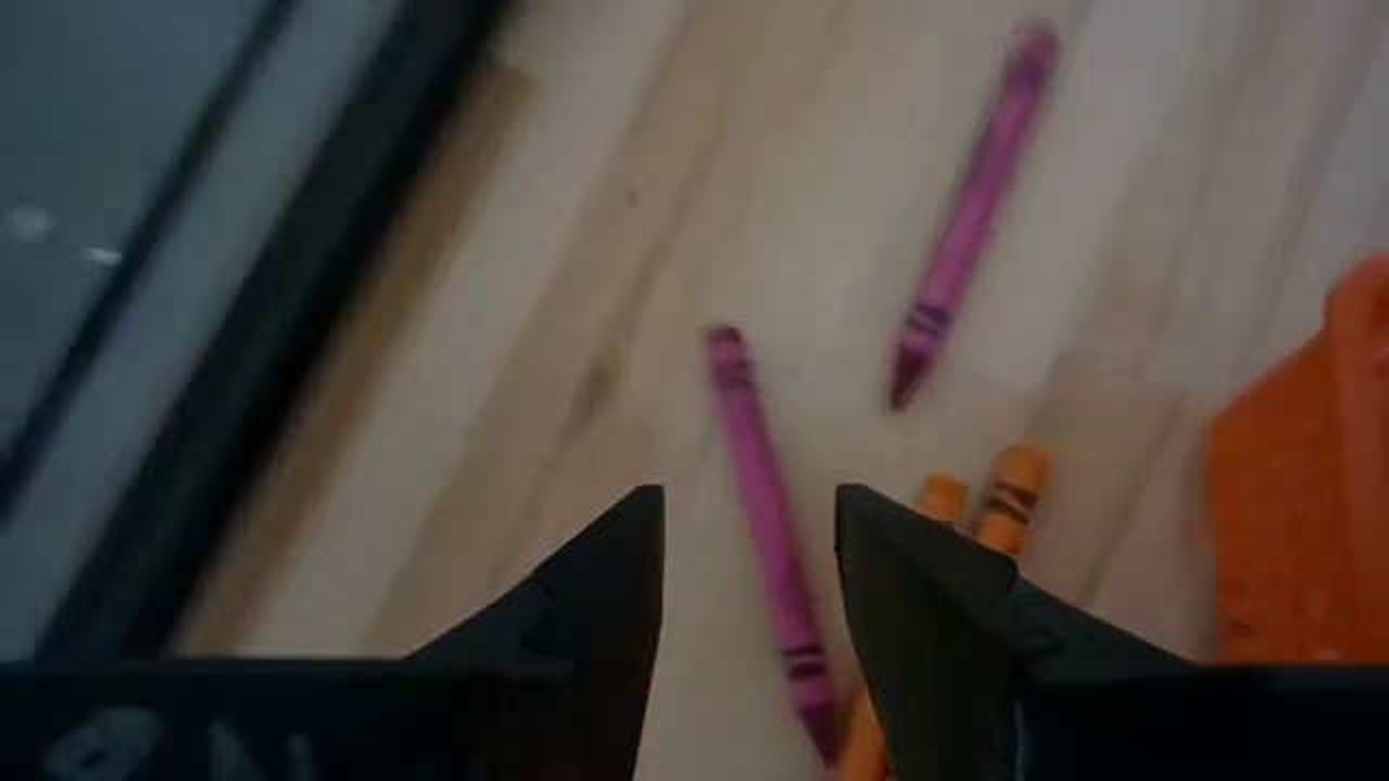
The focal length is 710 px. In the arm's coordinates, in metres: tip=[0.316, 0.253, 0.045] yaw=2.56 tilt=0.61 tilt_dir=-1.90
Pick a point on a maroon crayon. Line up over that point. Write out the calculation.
Maroon crayon: at (765, 510)
Where the gripper would land: (782, 532)
Error right in the image ≈ -0.004 m
Error up in the image ≈ 0.004 m
Image right, in the arm's axes = (cos(yaw), sin(yaw)) = (cos(2.56), sin(2.56)) = (-0.836, 0.549)
Image up, in the arm's axes = (-sin(yaw), cos(yaw)) = (-0.549, -0.836)
Move = error right · image right + error up · image up = -0.004 · (-0.836, 0.549) + 0.004 · (-0.549, -0.836) = (0.001, -0.006) m
Target = tip + move = (0.316, 0.253) + (0.001, -0.006) = (0.317, 0.247) m
Distance to move = √(0.001² + (-0.006)²) = 0.006 m
Lined up before moving (within 0.02 m)? 0.006 < 0.02, so yes
